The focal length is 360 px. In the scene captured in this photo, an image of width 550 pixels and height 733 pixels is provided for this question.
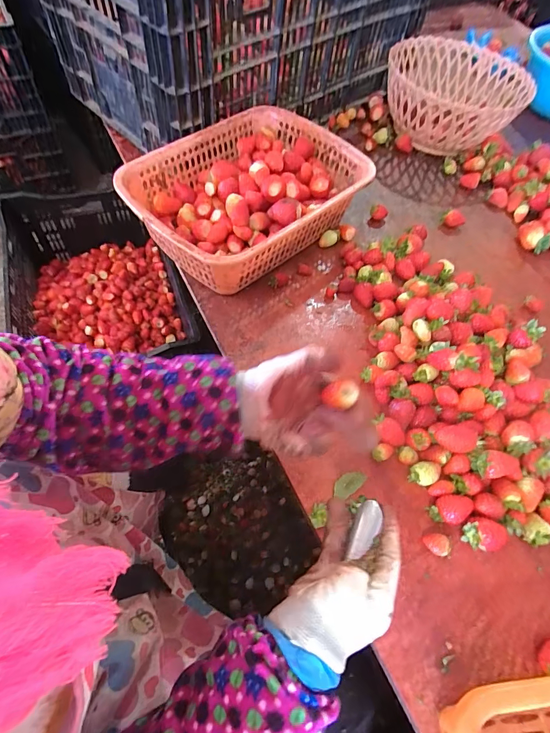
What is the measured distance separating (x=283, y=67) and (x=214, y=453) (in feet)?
2.207

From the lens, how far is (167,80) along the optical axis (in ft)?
1.879

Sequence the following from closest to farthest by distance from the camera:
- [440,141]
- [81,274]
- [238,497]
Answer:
[238,497]
[440,141]
[81,274]

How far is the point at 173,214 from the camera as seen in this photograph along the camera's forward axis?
593mm

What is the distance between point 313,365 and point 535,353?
35.2 centimetres

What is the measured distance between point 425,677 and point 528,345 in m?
0.388

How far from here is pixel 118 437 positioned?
31.1 centimetres

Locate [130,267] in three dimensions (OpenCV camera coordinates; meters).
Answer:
(-0.418, -0.261, 1.067)

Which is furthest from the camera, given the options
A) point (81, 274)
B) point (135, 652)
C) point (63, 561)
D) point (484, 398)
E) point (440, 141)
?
point (81, 274)

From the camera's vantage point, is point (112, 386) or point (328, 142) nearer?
point (112, 386)

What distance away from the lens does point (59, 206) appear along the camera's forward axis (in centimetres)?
104.9

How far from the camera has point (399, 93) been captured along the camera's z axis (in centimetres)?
73.0

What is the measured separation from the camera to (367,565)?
25.7 centimetres

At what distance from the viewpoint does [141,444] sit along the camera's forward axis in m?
0.323

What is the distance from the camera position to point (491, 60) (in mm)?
832

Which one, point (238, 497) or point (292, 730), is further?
point (238, 497)

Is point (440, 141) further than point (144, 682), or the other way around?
point (440, 141)

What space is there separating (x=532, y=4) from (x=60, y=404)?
2454mm

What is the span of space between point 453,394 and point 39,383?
41.7 centimetres

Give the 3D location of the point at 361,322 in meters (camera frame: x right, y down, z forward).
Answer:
(0.121, -0.052, 0.544)

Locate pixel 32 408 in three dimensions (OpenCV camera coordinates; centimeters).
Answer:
(-20.1, 3.9, 28.7)

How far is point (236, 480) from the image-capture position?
64.6cm

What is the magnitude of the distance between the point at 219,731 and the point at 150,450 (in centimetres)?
21.3
